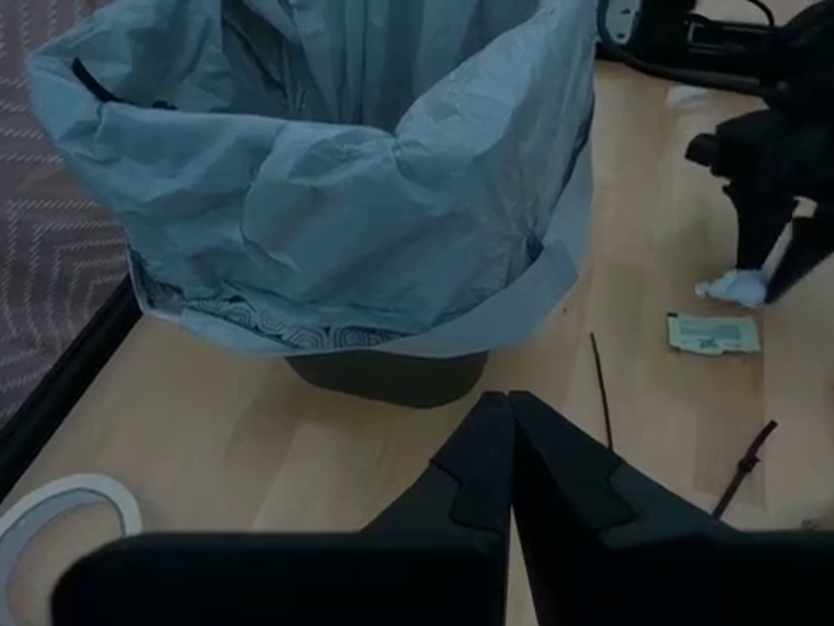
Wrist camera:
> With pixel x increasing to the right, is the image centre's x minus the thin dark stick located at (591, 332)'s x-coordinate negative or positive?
negative
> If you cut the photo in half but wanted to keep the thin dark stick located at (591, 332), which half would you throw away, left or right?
left
